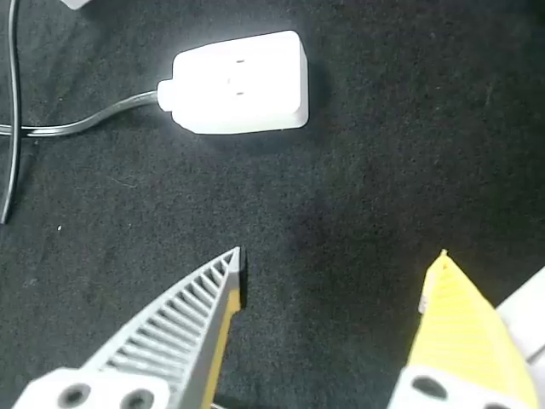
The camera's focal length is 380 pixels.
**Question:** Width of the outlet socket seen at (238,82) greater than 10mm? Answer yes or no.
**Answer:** Yes.

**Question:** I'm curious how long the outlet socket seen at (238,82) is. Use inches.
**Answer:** 2.0

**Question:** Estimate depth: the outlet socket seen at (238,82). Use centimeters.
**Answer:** 11.9

